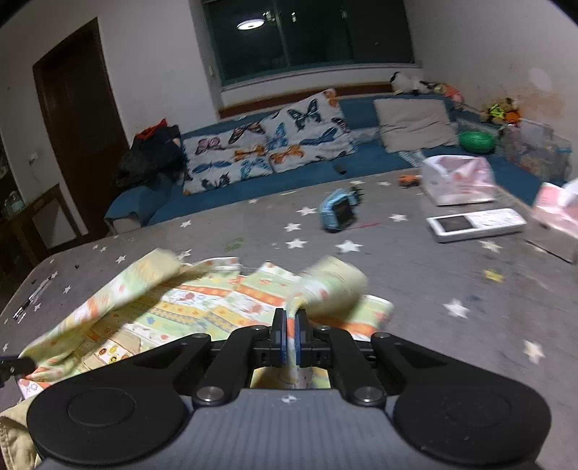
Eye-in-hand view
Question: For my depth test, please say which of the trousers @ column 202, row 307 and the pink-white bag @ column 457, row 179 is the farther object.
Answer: pink-white bag

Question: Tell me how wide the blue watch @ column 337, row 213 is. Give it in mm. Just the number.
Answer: 48

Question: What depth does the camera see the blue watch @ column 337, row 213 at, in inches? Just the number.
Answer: 14.1

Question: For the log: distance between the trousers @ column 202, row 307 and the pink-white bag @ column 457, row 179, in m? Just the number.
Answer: 0.401

